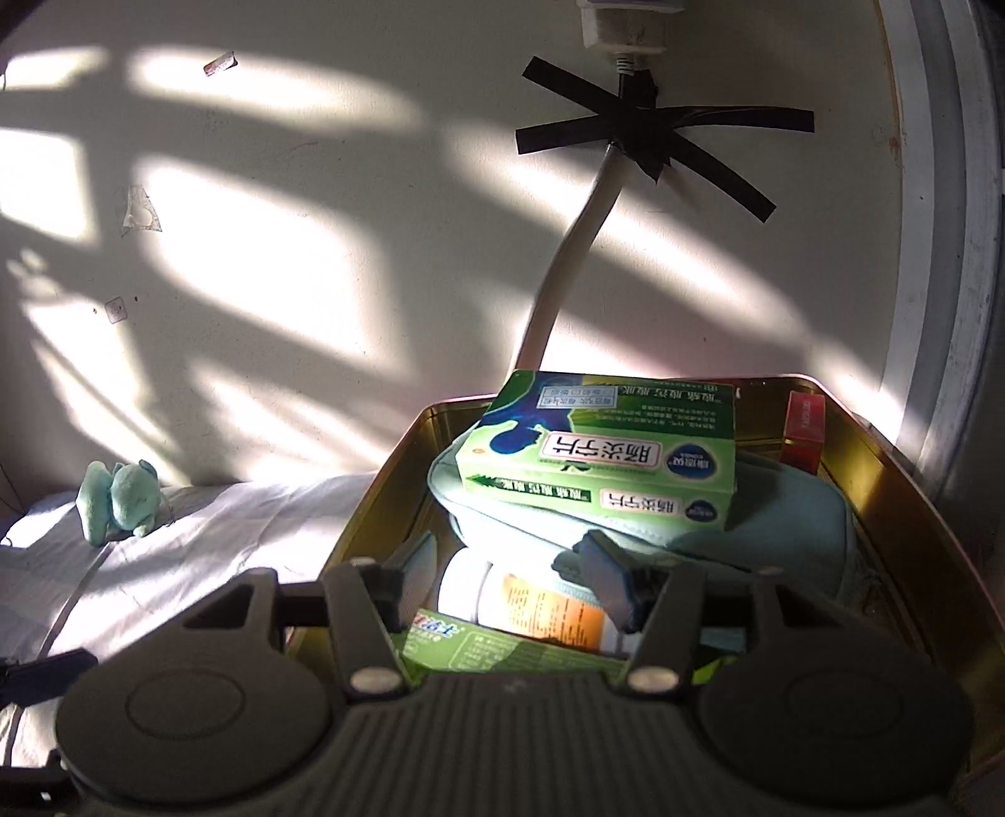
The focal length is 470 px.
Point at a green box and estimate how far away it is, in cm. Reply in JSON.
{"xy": [588, 446], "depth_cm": 20.4}
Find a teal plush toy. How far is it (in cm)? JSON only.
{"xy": [124, 498], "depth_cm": 34.9}
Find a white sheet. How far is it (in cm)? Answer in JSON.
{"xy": [225, 531], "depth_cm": 35.6}
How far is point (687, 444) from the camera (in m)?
0.195
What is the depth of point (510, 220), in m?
0.309
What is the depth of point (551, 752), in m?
0.044
